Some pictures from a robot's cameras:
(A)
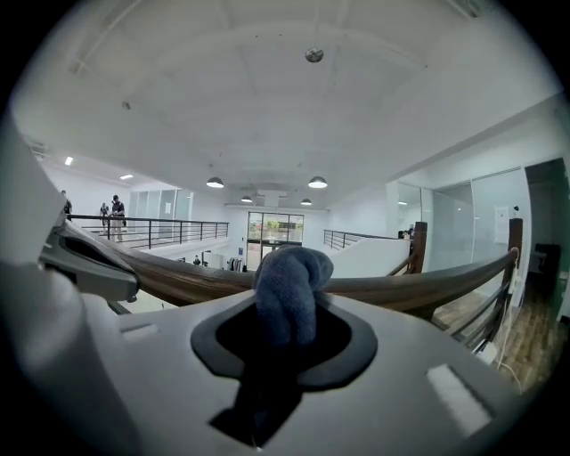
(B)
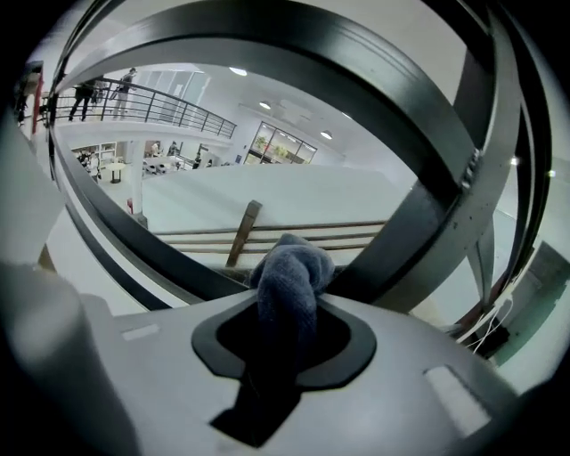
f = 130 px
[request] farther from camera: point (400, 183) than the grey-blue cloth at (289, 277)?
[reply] yes
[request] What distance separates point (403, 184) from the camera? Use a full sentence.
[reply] In this image, the depth of point (403, 184) is roughly 2.19 metres.
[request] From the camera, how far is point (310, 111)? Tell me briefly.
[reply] The range from the camera to point (310, 111) is 4.71 metres.
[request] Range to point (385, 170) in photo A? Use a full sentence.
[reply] Along the camera's viewing axis, point (385, 170) in photo A is 2.23 metres out.
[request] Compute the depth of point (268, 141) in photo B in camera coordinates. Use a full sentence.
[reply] Seen from the camera, point (268, 141) in photo B lies at a depth of 6.69 metres.
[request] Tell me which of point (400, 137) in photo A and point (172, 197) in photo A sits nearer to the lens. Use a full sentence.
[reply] Between point (172, 197) in photo A and point (400, 137) in photo A, the nearer to the camera turns out to be point (400, 137) in photo A.
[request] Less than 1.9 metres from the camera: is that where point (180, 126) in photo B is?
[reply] no
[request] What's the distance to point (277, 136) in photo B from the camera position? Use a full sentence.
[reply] The camera is separated from point (277, 136) in photo B by 6.58 metres.
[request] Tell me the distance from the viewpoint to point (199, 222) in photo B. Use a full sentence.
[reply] The distance between the camera and point (199, 222) in photo B comes out to 1.78 metres.
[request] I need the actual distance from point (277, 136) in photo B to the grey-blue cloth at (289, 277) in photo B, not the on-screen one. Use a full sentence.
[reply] As the crow flies, point (277, 136) in photo B to the grey-blue cloth at (289, 277) in photo B is 8.11 metres.
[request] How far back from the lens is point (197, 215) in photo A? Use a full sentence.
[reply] Along the camera's viewing axis, point (197, 215) in photo A is 5.17 metres out.
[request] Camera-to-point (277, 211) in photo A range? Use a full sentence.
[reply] Measured from the camera, point (277, 211) in photo A is 7.92 metres away.
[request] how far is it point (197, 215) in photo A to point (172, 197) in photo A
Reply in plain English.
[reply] Straight-line distance, point (197, 215) in photo A to point (172, 197) in photo A: 1.44 metres.
